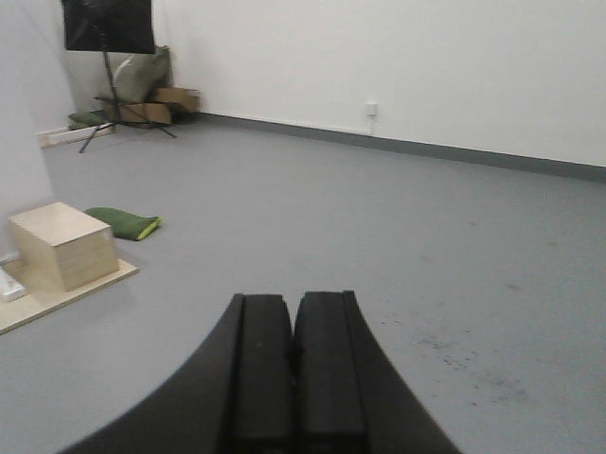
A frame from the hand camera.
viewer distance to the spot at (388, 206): 2.5 meters
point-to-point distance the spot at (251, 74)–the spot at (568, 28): 2.6 meters
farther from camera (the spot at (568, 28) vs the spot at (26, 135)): The spot at (568, 28)
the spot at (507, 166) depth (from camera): 2.9 meters
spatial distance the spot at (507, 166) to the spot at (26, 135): 2.6 meters
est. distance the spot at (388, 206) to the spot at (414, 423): 2.4 meters
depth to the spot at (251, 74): 4.4 meters
